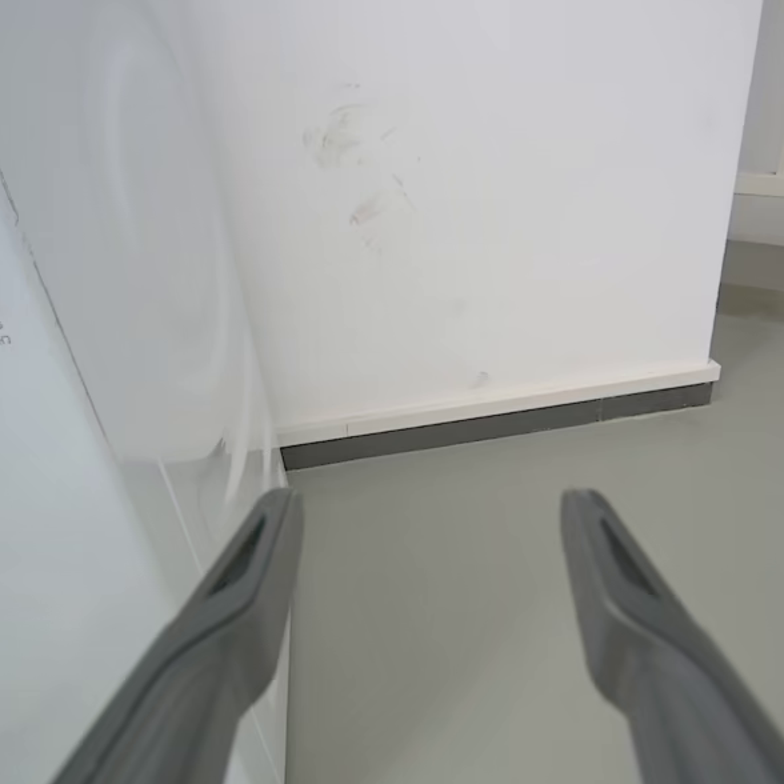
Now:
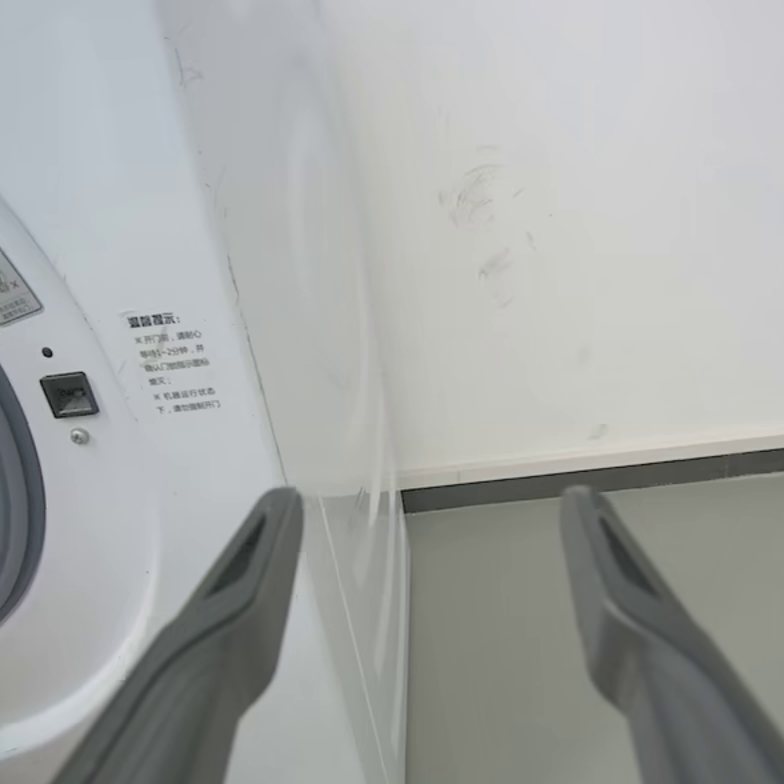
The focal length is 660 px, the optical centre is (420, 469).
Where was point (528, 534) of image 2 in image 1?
[416, 486]
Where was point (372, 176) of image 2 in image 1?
[228, 113]
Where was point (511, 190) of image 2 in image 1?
[376, 130]
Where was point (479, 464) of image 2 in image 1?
[361, 417]
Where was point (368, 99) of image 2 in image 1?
[218, 28]
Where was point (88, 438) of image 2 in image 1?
out of view
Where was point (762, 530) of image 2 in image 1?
[632, 469]
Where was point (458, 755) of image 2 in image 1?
[341, 704]
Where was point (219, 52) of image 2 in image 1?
out of view
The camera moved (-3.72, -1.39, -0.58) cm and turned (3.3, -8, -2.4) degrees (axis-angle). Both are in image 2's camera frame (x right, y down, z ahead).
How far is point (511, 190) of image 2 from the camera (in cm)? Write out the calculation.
Match in image 1: (376, 130)
Lens distortion: small
Corrected for the turn = (376, 130) rotated by (-3.3, 8, 2.4) degrees = (481, 177)
Parallax in x = 481 - 511 = -30 px
Pixels from centre = 481 - 420 = 61 px
Depth = (focal length * move right - pixels from centre * move ahead) / parallax = (660 * (-3.72) - 61 * (-0.58)) / (-30) = (-2455.2 - (-35.38)) / (-30) = -2419.82 / (-30) = 80.7 cm
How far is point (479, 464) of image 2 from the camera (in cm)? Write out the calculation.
Match in image 1: (361, 417)
Lens distortion: small
Corrected for the turn = (361, 417) rotated by (-3.3, 8, 2.4) degrees = (455, 455)
Parallax in x = 455 - 479 = -24 px
Pixels from centre = 455 - 420 = 35 px
Depth = (focal length * move right - pixels from centre * move ahead) / parallax = (660 * (-3.72) - 35 * (-0.58)) / (-24) = (-2455.2 - (-20.3)) / (-24) = -2434.9 / (-24) = 101.5 cm
